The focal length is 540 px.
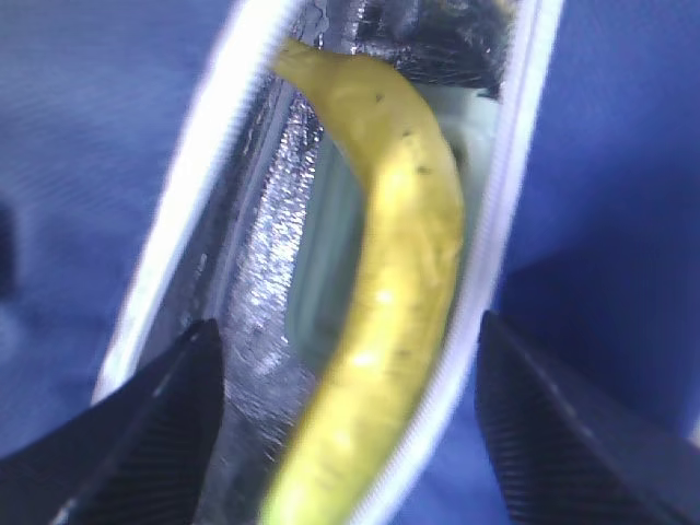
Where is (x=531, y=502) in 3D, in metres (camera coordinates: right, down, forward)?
(0.030, 0.044, 0.091)

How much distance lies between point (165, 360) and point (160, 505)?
24mm

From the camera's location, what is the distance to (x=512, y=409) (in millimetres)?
97

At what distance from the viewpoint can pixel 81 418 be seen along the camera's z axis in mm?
80

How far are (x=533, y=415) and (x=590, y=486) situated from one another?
0.02 m

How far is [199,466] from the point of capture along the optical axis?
0.10 meters

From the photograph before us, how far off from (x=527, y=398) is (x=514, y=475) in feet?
0.06

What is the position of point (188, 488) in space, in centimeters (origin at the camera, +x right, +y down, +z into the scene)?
(-3.0, 4.5, 9.8)

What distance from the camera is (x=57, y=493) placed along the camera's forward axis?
2.41 inches

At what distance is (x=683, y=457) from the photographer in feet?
0.23

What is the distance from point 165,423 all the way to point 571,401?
0.06 metres

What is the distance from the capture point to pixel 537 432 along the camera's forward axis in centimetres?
8.7

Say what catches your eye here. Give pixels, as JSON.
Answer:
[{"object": "pale green lunch box", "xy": [317, 253]}]

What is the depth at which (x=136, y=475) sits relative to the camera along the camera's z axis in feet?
0.24

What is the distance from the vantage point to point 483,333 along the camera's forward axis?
0.11m
